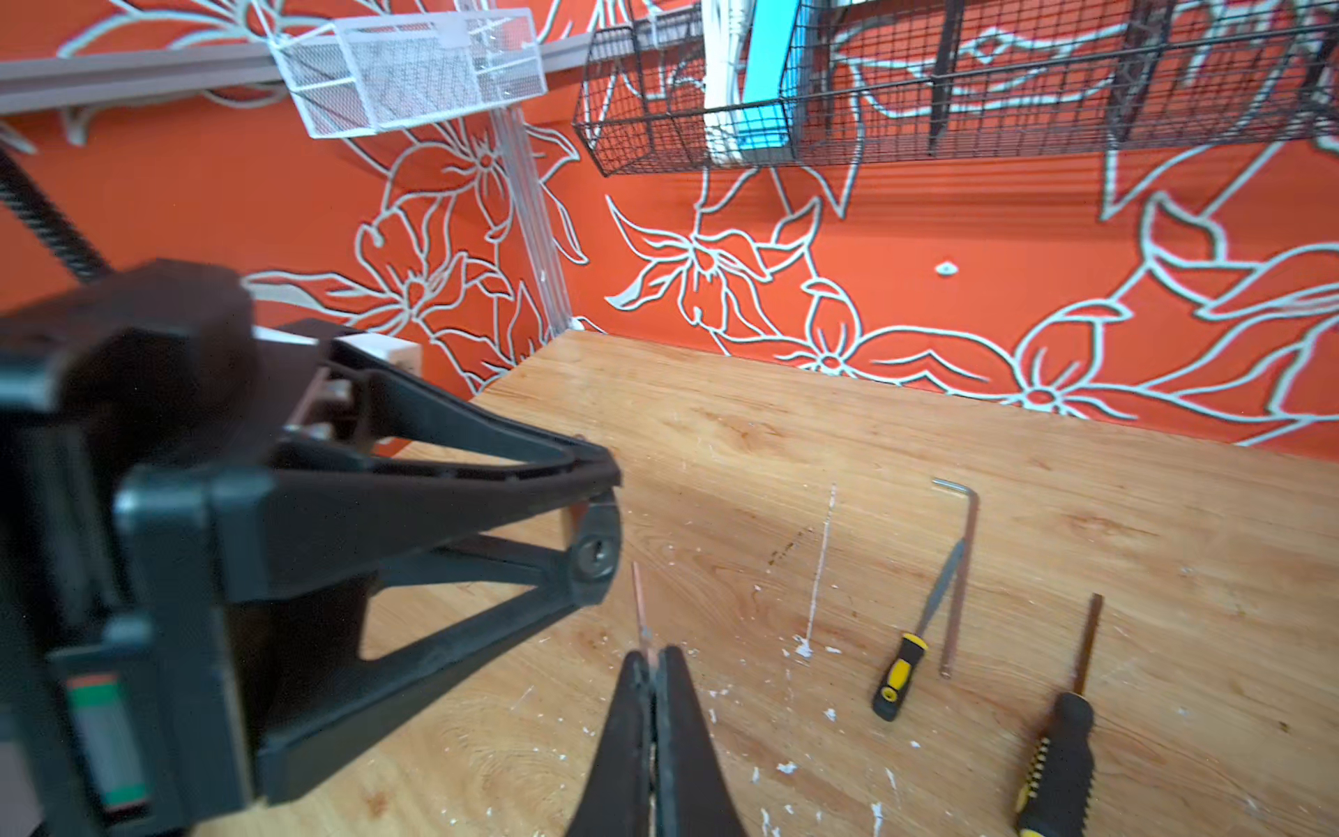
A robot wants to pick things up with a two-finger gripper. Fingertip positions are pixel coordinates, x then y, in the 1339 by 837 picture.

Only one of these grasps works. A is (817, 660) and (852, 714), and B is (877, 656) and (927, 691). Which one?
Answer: B

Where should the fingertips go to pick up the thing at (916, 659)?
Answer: [[871, 659], [928, 698]]

